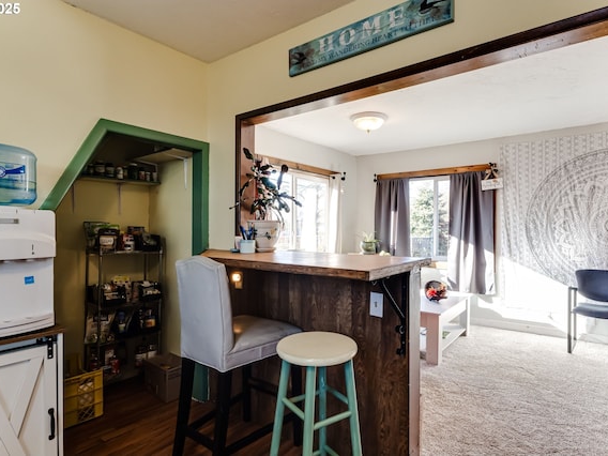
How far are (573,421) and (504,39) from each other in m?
2.52

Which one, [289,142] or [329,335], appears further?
[289,142]

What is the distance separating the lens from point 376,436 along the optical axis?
5.93 feet

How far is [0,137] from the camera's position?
1.79 metres

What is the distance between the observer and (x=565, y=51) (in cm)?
237

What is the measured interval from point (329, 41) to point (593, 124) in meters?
3.77

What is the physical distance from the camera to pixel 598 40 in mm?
2195

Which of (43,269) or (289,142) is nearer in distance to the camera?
(43,269)

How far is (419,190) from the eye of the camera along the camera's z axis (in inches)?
210

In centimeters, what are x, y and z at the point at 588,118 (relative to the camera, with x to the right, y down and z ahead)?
(315, -121, 377)

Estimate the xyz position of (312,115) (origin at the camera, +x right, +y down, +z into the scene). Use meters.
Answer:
(0.09, -1.21, 3.72)

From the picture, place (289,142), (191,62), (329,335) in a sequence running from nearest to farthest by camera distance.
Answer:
1. (329,335)
2. (191,62)
3. (289,142)

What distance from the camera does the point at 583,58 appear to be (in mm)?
2454

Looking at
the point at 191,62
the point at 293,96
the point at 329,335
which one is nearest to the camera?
the point at 329,335

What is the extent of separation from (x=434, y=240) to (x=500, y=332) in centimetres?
151

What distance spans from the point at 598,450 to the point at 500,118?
3.11 meters

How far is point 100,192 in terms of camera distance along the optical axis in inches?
117

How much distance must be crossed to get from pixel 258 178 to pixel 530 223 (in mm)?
3718

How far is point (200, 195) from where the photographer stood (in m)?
2.68

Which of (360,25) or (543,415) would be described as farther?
(543,415)

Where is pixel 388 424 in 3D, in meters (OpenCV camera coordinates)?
(0.43, 1.00, 1.77)

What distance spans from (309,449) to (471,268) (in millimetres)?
4018

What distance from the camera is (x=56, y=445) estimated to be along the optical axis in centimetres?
177
